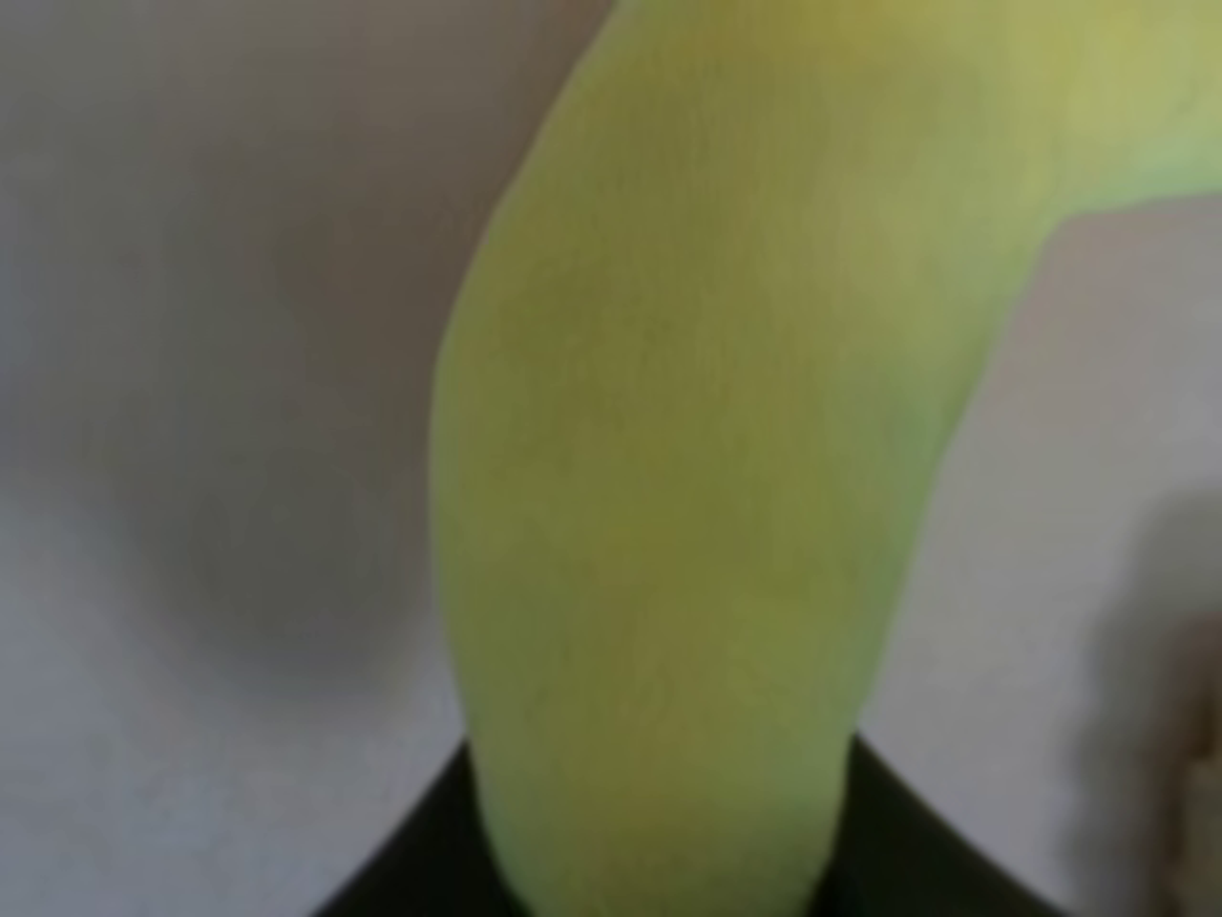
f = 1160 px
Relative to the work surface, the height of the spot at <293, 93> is 0.0 centimetres.
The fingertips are 4.3 centimetres off the work surface.
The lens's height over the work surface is 15.3 centimetres.
